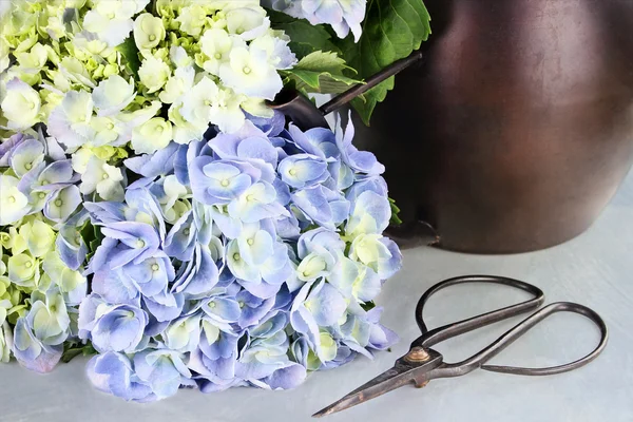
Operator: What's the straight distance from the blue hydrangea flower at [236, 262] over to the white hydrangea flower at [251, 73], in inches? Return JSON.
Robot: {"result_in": 4.0}
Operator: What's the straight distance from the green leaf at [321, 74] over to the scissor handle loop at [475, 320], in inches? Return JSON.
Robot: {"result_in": 7.3}
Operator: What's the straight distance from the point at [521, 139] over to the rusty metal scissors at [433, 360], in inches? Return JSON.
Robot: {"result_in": 7.2}
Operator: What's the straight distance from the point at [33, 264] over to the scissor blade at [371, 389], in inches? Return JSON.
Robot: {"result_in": 7.9}
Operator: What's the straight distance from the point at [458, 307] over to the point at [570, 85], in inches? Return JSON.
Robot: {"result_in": 6.2}
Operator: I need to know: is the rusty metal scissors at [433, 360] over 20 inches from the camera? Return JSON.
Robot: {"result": true}
